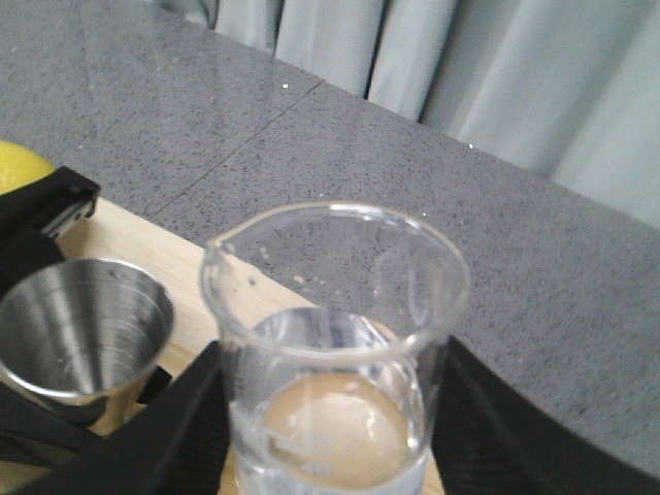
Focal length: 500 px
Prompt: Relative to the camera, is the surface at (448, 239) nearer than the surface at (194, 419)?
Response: no

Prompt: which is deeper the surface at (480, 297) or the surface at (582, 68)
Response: surface at (582, 68)

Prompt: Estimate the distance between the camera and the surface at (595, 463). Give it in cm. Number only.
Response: 6.7

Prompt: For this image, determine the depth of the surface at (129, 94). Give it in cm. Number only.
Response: 48.0

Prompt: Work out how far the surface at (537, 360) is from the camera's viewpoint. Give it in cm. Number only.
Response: 36.7

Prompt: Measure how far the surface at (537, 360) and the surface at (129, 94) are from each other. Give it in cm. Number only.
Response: 42.3

